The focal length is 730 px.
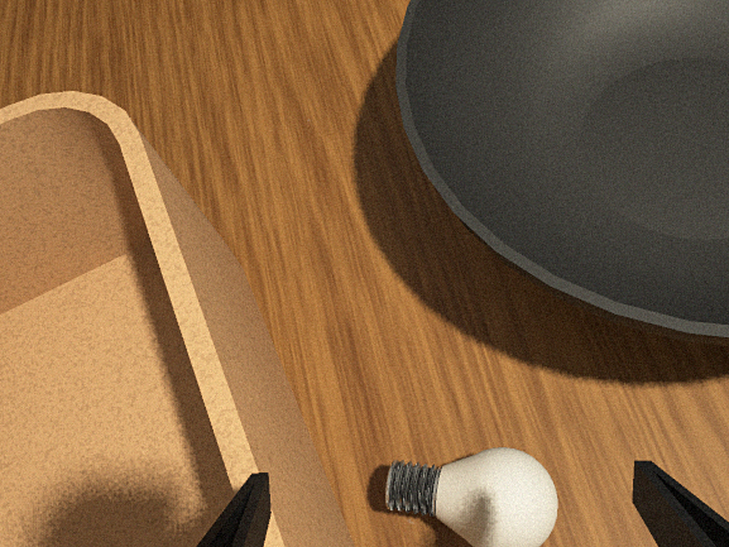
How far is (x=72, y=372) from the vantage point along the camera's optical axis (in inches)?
10.02

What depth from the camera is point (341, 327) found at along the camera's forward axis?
0.243 meters

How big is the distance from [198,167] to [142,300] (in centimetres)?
6.0

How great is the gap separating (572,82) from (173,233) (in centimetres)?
16.0

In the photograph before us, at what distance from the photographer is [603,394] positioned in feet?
0.702

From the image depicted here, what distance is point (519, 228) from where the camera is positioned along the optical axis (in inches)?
8.78

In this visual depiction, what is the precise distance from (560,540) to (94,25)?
30.0 cm

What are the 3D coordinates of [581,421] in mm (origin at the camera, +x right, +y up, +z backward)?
(64, -43, -212)

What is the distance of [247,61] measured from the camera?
31.3 cm

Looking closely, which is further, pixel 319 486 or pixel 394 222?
pixel 394 222

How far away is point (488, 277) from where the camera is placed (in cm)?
24.0

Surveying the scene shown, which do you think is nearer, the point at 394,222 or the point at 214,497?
the point at 214,497

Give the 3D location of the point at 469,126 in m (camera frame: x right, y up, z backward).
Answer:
(0.035, 0.049, -0.242)

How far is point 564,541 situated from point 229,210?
0.164 meters

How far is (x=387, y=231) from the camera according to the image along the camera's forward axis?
0.257 metres

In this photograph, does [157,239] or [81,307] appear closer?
[157,239]

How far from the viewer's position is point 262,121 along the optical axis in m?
0.294
